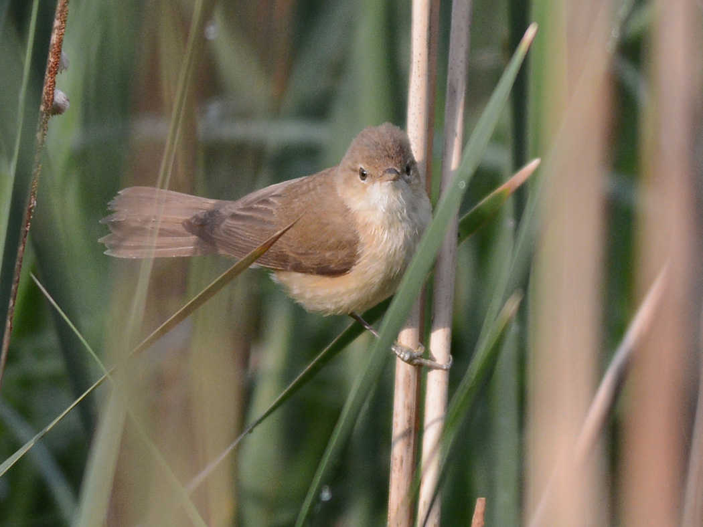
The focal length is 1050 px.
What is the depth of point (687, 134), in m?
0.236
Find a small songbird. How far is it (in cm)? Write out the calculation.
Location: (322, 235)
Opposite edges: (102, 238), (429, 221)
Size in pixels = sqrt((429 - 102)**2 + (238 - 221)**2) = 327 px
Physical size ~ 11.3 cm
Depth = focal length * physical size / size in pixels = 1050 * 11.3 / 327 = 36.3 cm
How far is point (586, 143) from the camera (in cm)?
24.8
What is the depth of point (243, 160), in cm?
27.6
